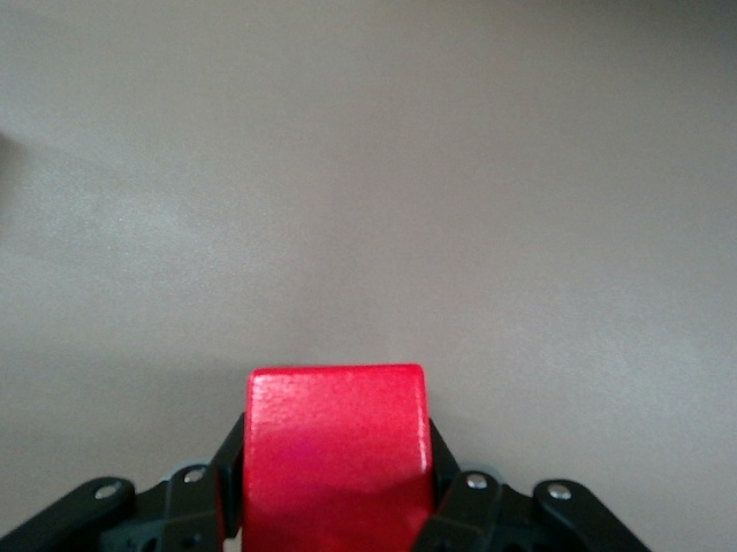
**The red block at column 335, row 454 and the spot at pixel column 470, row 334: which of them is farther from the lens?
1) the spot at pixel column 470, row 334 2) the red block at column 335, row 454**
1)

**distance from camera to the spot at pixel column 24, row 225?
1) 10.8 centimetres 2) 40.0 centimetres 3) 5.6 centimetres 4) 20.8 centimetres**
4)

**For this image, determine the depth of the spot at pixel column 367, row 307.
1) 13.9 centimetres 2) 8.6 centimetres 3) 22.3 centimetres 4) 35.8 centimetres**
3)

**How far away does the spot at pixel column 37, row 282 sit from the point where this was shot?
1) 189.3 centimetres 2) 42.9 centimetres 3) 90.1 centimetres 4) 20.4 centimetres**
4)

